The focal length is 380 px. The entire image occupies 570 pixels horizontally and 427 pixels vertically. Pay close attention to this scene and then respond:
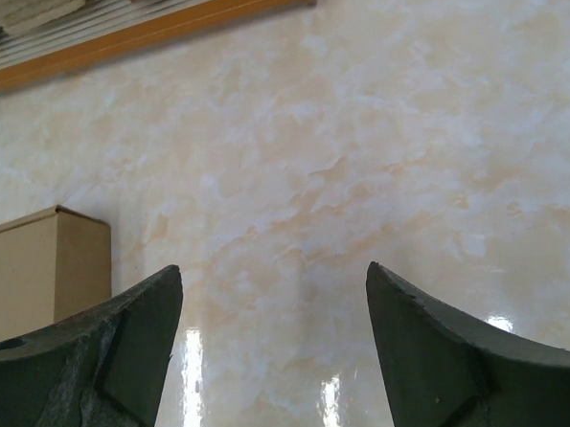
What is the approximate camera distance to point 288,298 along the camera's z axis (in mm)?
246

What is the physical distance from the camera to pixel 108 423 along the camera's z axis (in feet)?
0.27

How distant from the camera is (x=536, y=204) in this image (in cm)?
21.5

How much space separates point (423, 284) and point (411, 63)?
0.15 metres

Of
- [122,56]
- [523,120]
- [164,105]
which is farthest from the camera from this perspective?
[122,56]

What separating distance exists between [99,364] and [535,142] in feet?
0.83

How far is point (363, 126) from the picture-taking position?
0.26 metres

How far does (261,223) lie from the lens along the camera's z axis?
0.27 metres

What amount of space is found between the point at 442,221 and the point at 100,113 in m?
0.31

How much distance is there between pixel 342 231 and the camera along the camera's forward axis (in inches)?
9.72

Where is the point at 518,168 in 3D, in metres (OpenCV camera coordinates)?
(0.140, -0.027, 0.224)

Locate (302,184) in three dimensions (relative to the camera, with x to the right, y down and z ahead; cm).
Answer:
(1.2, -2.0, 26.6)

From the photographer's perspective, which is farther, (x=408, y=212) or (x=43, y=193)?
(x=43, y=193)

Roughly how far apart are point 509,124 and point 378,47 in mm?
107

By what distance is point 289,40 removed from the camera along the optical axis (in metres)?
0.30

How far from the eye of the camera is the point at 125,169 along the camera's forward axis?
322 millimetres

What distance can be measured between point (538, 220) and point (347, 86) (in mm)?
153

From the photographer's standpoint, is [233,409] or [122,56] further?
[122,56]

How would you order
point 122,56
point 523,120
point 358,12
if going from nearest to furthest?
point 523,120, point 358,12, point 122,56

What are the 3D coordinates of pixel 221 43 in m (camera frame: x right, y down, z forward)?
(-0.055, -0.147, 0.326)

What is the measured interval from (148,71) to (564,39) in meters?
0.32

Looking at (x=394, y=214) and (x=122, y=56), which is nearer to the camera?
(x=394, y=214)

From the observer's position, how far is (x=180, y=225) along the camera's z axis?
288mm
